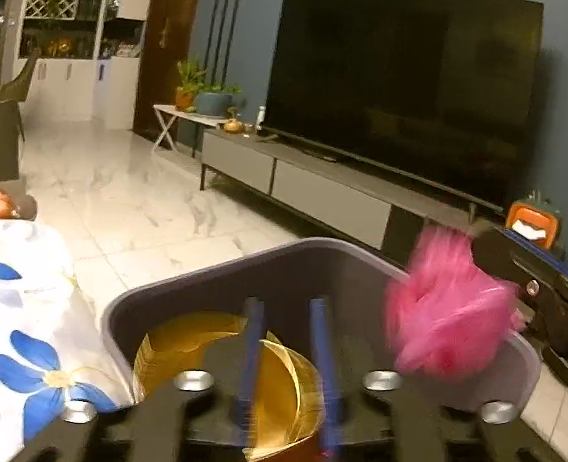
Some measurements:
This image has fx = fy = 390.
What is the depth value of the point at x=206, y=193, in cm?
Somewhere near 229.7 cm.
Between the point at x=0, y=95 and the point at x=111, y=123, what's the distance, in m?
roughly 1.468 m
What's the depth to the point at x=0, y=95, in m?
Roughly 2.605 m.
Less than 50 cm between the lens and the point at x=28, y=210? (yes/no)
no
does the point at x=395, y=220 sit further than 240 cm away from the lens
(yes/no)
no
